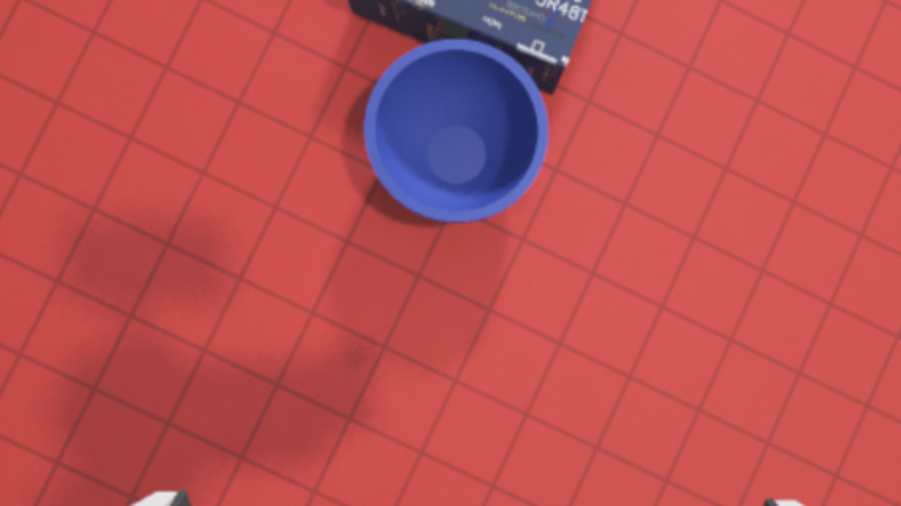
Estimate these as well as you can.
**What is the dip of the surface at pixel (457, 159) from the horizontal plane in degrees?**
about 0 deg

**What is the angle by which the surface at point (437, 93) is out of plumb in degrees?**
about 38 deg

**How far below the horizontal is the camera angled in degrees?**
about 83 deg

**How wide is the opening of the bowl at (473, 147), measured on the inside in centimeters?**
about 7.7 cm

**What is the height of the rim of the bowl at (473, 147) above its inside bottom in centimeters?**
about 3.9 cm

